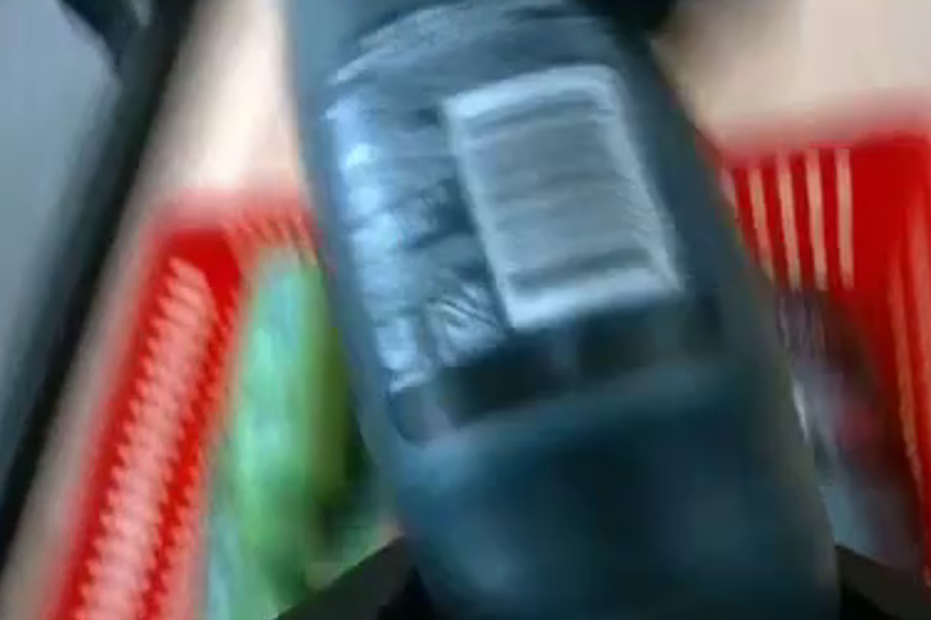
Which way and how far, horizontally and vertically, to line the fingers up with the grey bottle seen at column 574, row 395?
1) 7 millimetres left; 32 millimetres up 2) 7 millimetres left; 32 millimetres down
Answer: 1)
